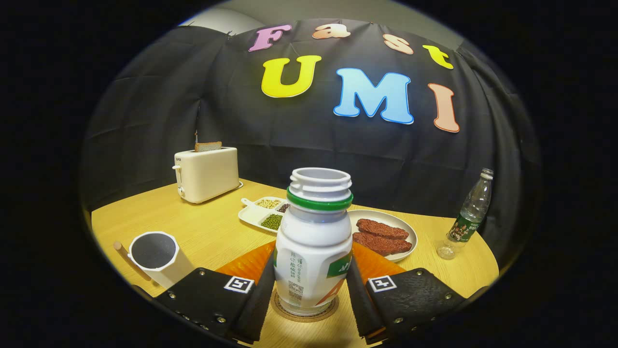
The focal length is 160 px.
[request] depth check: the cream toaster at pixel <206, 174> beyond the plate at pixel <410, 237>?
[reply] Yes.
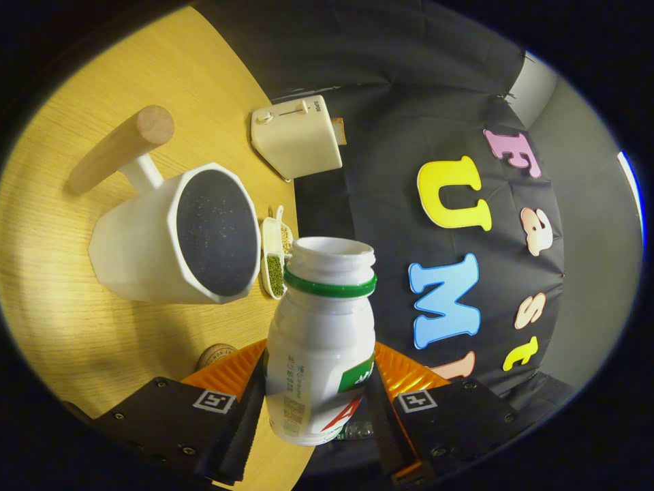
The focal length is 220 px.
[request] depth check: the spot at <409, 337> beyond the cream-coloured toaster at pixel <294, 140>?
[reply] Yes.
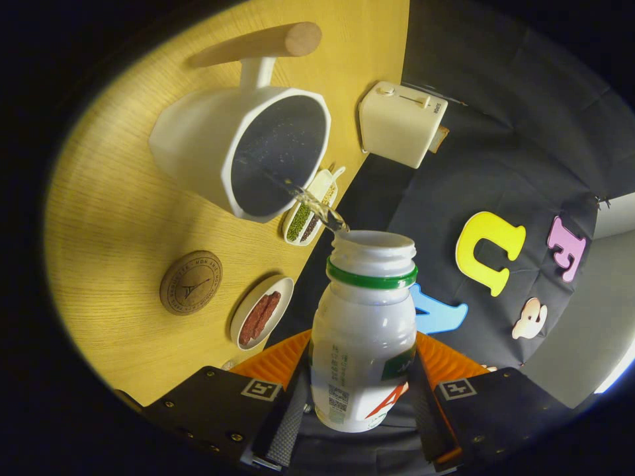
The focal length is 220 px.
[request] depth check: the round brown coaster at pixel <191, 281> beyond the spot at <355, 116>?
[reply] No.
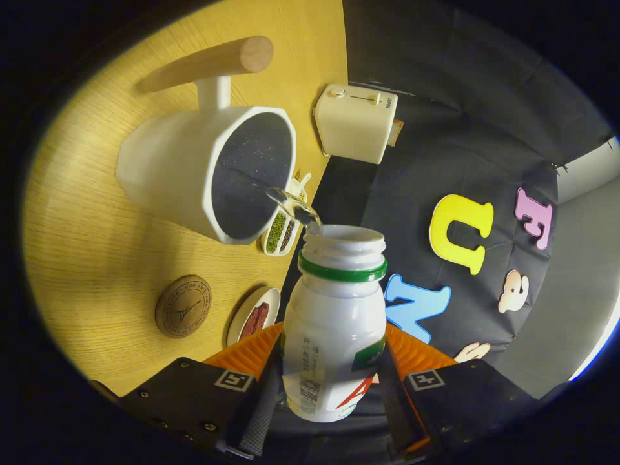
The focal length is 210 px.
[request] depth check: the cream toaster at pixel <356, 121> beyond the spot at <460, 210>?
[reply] No.
